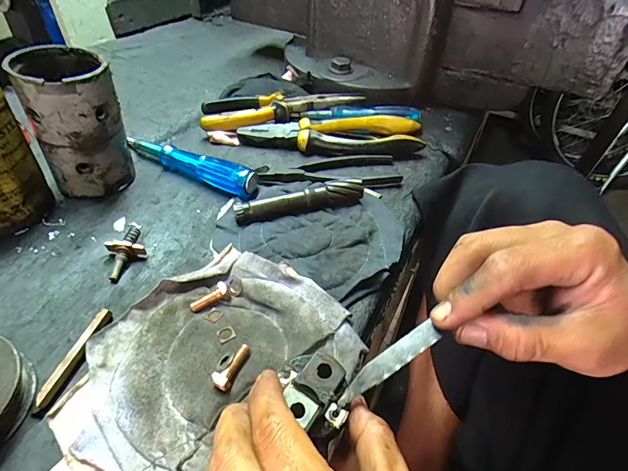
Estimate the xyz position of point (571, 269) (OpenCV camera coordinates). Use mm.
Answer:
(132, 18, 188)

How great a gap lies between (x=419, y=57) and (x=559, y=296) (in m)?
0.363

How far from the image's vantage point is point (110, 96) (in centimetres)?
29.7

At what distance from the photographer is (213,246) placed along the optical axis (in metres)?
0.308

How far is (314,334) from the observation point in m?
0.245

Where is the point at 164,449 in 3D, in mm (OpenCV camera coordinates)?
(-80, 115, 198)

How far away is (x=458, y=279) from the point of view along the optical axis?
21.1cm

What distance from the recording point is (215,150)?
41.7cm

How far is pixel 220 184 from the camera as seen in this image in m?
0.354

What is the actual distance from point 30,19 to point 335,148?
1.399 feet

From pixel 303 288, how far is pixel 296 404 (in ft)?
0.303

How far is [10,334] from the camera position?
23.9 cm

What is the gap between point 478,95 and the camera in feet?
1.580

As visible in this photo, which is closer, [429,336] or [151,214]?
[429,336]

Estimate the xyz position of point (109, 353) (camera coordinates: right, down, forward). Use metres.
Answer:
(-0.129, 0.075, 0.233)

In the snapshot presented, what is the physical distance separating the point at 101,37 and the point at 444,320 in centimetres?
87.4

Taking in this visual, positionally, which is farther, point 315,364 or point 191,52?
point 191,52

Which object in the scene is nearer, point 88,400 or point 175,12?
point 88,400

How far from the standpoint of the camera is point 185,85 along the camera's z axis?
1.716ft

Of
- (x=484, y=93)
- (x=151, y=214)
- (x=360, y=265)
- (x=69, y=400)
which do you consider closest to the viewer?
(x=69, y=400)

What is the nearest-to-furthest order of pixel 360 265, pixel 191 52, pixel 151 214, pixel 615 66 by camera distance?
pixel 360 265
pixel 151 214
pixel 615 66
pixel 191 52

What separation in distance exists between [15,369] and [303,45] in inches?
20.14

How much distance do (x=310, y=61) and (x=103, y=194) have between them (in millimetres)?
338
